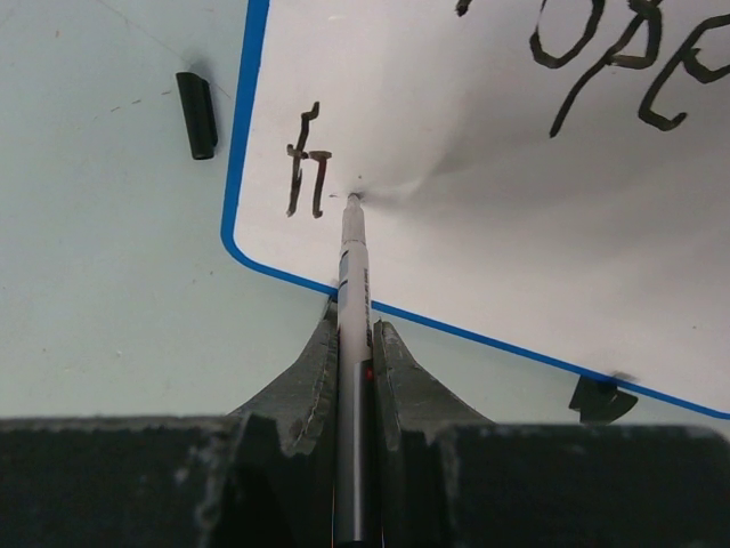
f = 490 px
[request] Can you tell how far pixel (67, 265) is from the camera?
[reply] 24.5 cm
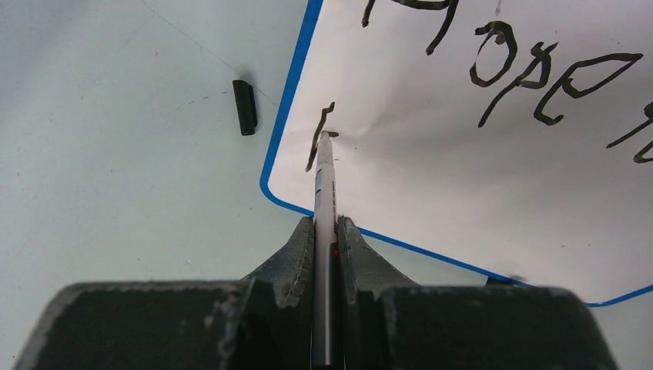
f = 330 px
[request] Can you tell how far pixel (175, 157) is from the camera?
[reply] 25.6 cm
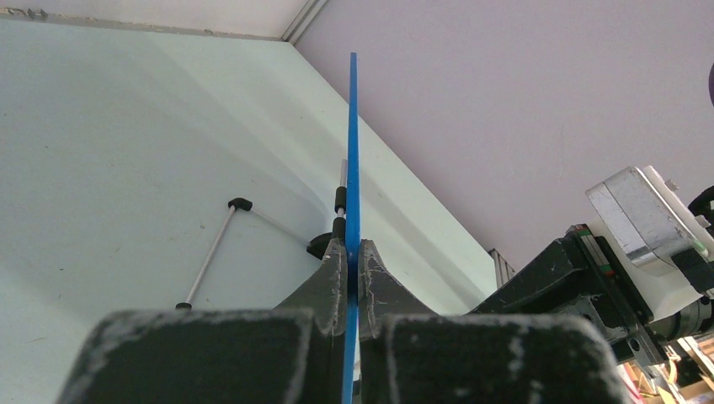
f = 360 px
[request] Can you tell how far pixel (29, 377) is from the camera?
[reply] 18.9 cm
